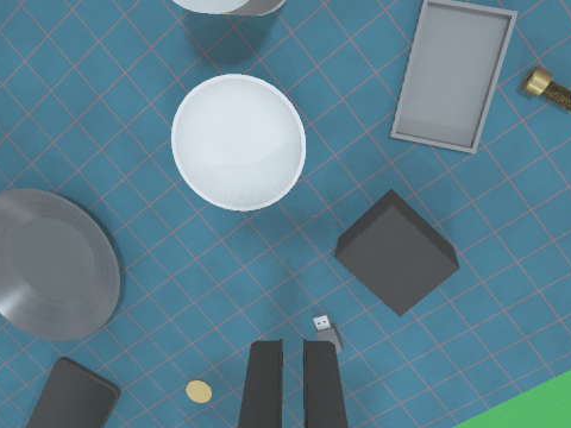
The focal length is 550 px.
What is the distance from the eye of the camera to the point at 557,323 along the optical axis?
440 mm

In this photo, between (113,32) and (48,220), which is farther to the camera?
(48,220)

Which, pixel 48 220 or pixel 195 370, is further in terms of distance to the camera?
pixel 195 370

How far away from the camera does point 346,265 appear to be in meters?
0.41

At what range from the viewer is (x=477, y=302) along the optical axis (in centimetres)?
44.5

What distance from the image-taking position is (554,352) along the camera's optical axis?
0.45 m

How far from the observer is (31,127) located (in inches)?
18.17

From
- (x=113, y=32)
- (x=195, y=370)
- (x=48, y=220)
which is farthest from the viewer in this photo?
(x=195, y=370)

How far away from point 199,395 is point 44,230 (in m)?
0.21

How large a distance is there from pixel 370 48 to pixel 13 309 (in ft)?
1.29

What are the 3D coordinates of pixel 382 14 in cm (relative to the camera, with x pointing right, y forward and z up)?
(6.8, 38.7, 14.1)

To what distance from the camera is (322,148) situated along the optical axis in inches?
16.74

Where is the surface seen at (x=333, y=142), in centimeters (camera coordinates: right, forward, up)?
(3.7, 42.2, 5.5)

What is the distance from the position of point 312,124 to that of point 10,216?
0.921 feet

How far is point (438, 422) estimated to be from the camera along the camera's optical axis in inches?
19.24

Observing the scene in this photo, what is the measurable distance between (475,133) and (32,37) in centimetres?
35.1

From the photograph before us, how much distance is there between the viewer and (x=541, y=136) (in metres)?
0.40

